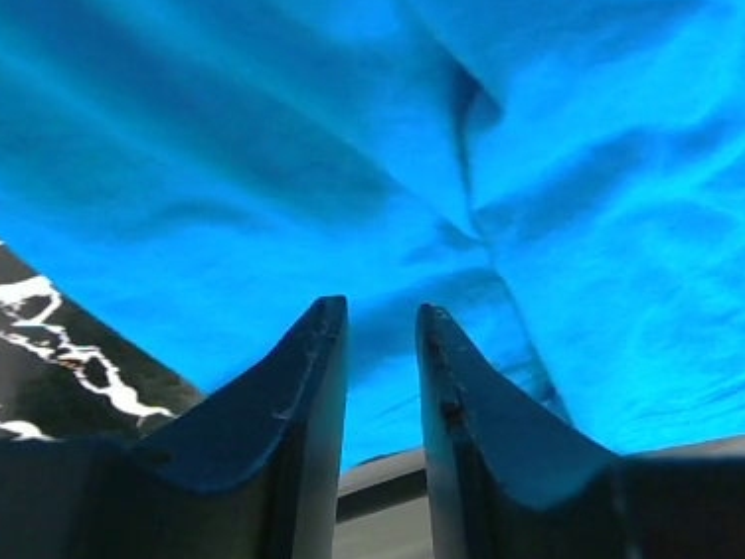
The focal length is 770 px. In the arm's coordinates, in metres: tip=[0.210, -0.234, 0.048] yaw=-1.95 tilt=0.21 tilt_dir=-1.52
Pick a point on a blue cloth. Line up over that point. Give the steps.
Blue cloth: pixel (518, 34)
Spot straight below the gripper: (360, 221)
Gap right in the image ~ 0.028 m
Gap up in the image ~ 0.047 m
Image right, in the arm's axes = (cos(yaw), sin(yaw)) = (cos(-1.95), sin(-1.95)) = (-0.370, -0.929)
Image up, in the arm's axes = (-sin(yaw), cos(yaw)) = (0.929, -0.370)
Move = gap right * image right + gap up * image up = 0.028 * (-0.370, -0.929) + 0.047 * (0.929, -0.370) = (0.033, -0.043) m
New position = tip + move = (0.210, -0.234) + (0.033, -0.043) = (0.243, -0.277) m
Distance to move = sqrt(0.033**2 + (-0.043)**2) = 0.054 m
Lined up before moving (within 0.02 m)? 0.054 >= 0.02, so no
